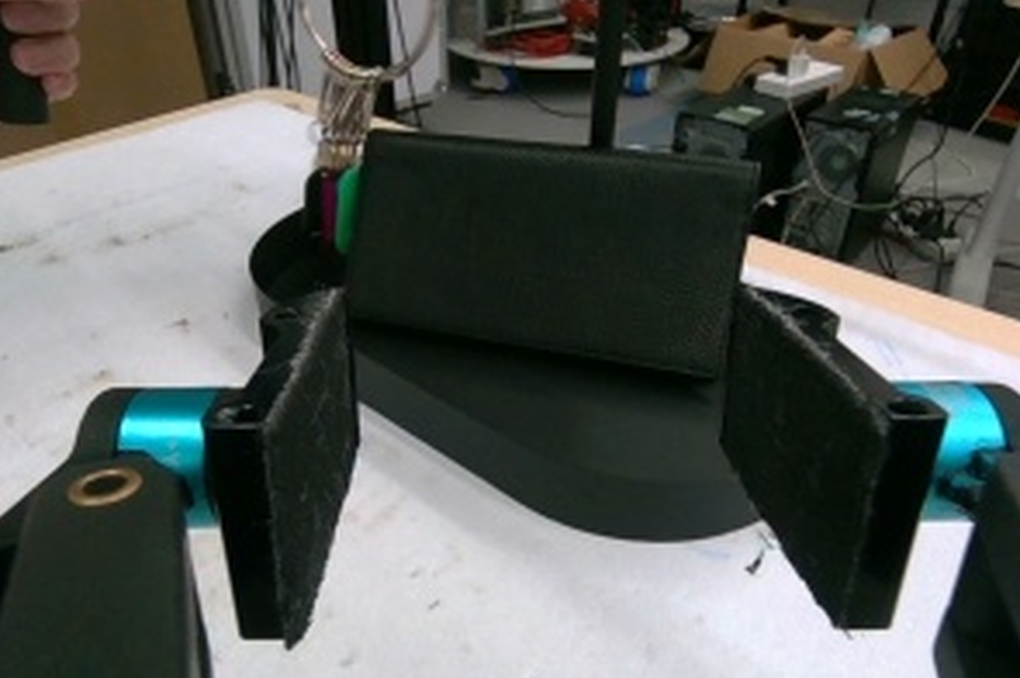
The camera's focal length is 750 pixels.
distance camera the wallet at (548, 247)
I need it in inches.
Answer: 13.5
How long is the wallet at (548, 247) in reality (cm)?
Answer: 18.2
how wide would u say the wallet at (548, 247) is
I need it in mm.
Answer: 93
